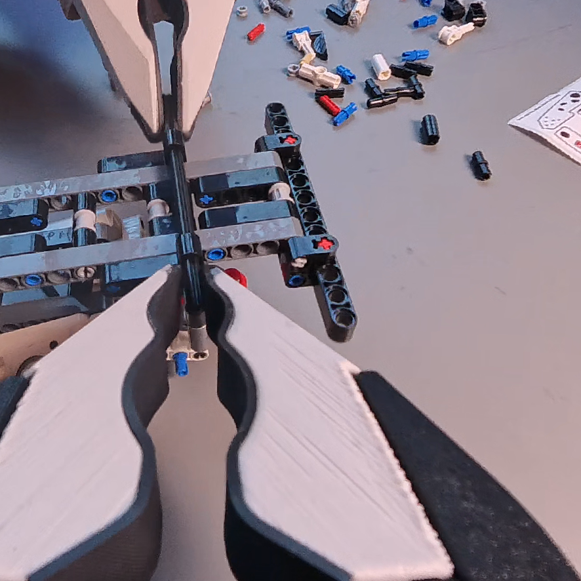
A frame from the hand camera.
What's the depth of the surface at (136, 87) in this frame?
18.2 cm
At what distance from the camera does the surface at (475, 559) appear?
6.9 cm
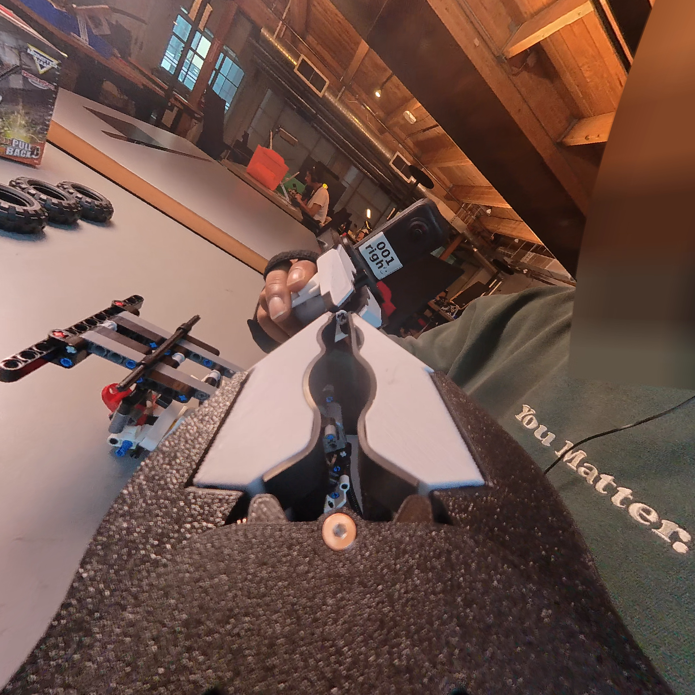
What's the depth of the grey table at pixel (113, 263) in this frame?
33.4 cm
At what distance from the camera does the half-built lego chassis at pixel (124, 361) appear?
15.9 cm
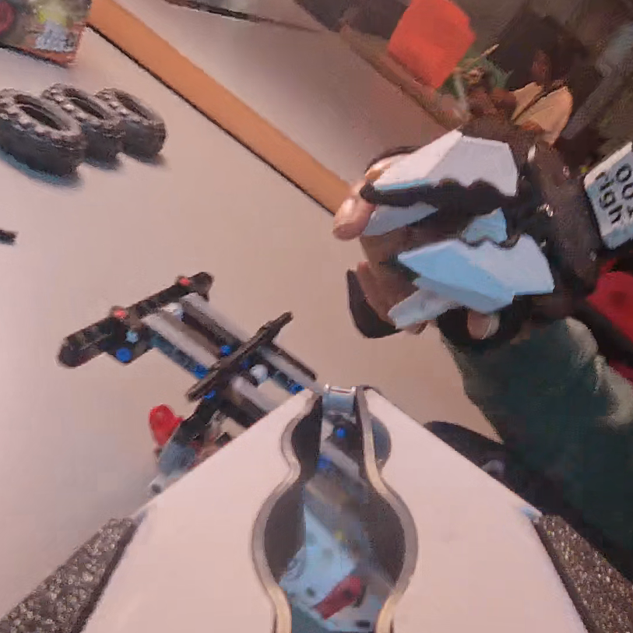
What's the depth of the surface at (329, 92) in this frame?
106.6 cm
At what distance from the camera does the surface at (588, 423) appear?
40.6 cm
